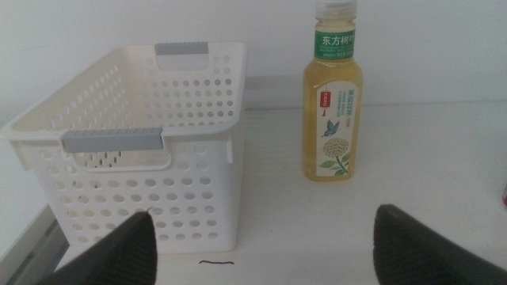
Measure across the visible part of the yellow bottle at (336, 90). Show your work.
Real size ≈ 6.1 cm
Endpoints: (303, 90), (362, 91)
Size in the image = √((362 - 303)² + (91 - 90)²) = 59 px
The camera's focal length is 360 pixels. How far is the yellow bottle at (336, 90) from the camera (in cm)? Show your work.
Depth = focal length · real size / size in the image = 360 · 6.1 / 59 = 37.2 cm
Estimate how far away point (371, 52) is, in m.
0.586
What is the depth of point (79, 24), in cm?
57.3
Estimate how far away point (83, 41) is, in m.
0.587
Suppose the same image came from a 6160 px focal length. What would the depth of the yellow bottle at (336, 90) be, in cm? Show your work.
Depth = focal length · real size / size in the image = 6160 · 6.1 / 59 = 636.9 cm
